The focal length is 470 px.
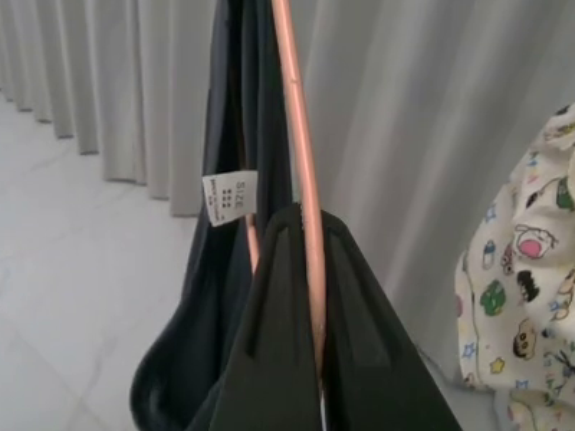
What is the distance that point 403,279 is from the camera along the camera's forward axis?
1.37 metres

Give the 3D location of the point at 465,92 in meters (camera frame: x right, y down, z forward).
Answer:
(0.408, -0.284, 1.094)

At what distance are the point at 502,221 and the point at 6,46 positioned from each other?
2439 millimetres

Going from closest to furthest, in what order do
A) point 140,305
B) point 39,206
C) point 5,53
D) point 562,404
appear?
point 562,404, point 140,305, point 39,206, point 5,53

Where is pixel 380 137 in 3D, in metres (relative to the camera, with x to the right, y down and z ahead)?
(0.246, -0.211, 1.263)

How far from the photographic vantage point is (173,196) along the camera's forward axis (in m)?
1.82

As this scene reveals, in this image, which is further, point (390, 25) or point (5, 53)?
point (5, 53)

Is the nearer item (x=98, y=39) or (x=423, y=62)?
(x=423, y=62)

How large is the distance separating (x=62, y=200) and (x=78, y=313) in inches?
25.57

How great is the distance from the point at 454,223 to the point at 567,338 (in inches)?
32.92

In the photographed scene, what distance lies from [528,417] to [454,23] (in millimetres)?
844

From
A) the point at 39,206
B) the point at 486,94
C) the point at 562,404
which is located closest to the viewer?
the point at 562,404

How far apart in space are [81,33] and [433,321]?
1.75 metres

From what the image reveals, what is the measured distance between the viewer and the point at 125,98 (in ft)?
6.05

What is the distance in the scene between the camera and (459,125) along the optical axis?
112.6 centimetres

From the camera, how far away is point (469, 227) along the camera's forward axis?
122.8 centimetres

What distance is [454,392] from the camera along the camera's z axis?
1.36 metres

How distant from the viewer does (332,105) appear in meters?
1.33

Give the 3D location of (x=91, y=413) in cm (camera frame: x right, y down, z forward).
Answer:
(-49.7, 50.0, 112.5)

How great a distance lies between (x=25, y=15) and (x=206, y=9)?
3.875ft

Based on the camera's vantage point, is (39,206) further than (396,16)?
Yes

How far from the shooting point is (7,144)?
2.14 metres

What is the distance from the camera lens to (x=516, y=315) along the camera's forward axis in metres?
0.59
